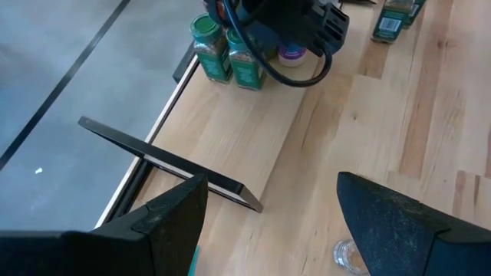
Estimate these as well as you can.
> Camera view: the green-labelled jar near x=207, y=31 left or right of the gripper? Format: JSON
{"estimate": "left"}
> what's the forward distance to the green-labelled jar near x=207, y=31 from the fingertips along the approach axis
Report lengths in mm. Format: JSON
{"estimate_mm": 266}
